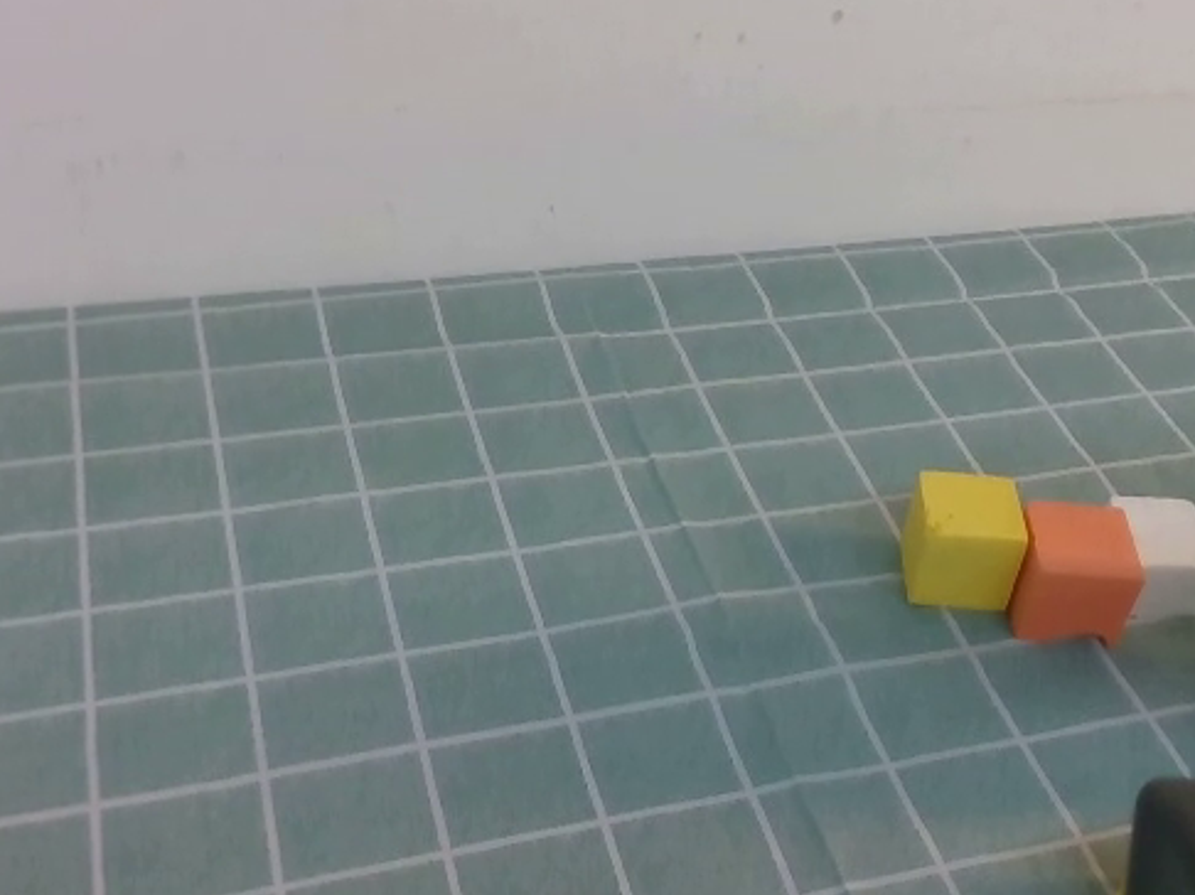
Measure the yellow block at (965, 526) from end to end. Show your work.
Actual size ≈ 4.8 cm
Edge pixels: (965, 475), (965, 608)
Apparent size = 608 - 475 = 133 px
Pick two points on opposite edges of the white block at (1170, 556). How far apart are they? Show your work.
Actual size ≈ 4.3 cm
Edge pixels: (1160, 497), (1180, 613)
Apparent size = √((1180 - 1160)² + (613 - 497)²) = 118 px
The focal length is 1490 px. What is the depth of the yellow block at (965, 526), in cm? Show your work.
Distance from the camera = focal length · actual size / apparent size = 1490 · 4.8 / 133 = 53.8 cm
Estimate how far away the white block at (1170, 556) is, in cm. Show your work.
Distance from the camera = focal length · actual size / apparent size = 1490 · 4.3 / 118 = 54.3 cm
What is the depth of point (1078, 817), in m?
0.478
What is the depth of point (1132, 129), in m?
0.736
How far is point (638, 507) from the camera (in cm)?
56.4
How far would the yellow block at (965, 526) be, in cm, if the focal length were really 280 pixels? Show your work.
Distance from the camera = focal length · actual size / apparent size = 280 · 4.8 / 133 = 10.1 cm
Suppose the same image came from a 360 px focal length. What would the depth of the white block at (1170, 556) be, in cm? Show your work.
Distance from the camera = focal length · actual size / apparent size = 360 · 4.3 / 118 = 13.1 cm
